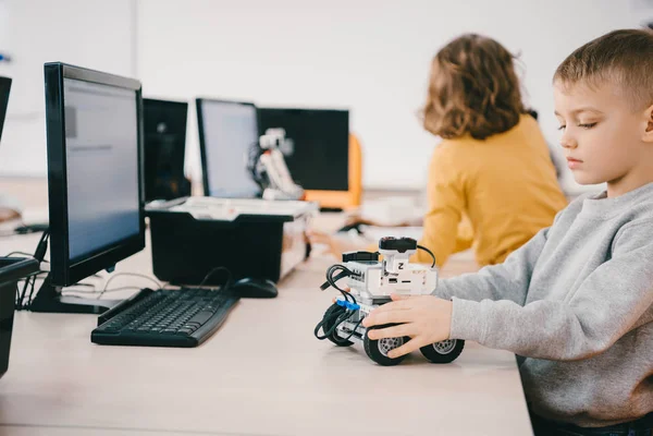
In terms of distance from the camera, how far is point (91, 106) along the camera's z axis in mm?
1235

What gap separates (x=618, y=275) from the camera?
1.01 m

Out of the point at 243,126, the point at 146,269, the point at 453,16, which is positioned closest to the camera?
the point at 146,269

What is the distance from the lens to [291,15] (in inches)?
184

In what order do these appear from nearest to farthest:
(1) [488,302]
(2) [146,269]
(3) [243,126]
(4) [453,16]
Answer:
1. (1) [488,302]
2. (2) [146,269]
3. (3) [243,126]
4. (4) [453,16]

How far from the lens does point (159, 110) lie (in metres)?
1.98

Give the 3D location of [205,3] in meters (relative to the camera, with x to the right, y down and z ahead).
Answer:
(-0.81, -1.42, 4.75)

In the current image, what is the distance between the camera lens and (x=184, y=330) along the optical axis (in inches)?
44.9

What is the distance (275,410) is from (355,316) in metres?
0.27

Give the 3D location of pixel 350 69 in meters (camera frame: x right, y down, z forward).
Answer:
(0.16, -0.96, 4.65)

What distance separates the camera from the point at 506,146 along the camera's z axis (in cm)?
202

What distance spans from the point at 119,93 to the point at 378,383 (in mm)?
786

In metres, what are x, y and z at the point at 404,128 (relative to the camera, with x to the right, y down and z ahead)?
(0.50, -0.58, 4.64)

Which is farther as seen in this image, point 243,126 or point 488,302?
point 243,126

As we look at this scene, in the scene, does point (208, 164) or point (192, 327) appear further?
point (208, 164)

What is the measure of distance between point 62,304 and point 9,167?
3.77m

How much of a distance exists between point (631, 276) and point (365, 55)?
3.80 meters

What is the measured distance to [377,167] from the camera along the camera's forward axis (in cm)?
471

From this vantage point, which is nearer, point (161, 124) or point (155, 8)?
point (161, 124)

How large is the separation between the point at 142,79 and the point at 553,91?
13.6ft

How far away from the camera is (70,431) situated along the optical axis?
80 cm

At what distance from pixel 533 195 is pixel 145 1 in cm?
366

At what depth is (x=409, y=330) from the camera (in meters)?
1.00
